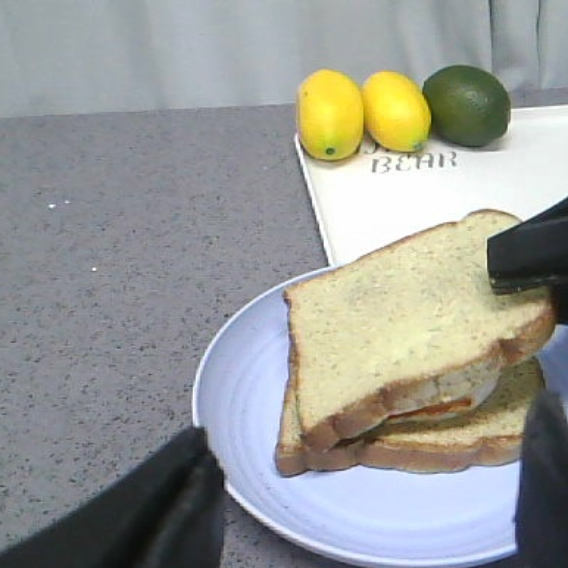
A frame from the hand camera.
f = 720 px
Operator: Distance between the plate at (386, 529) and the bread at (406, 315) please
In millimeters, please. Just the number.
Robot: 103
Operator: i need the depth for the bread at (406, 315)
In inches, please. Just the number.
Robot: 14
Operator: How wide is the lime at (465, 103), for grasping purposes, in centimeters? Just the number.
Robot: 7
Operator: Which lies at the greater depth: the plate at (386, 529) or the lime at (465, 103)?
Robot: lime
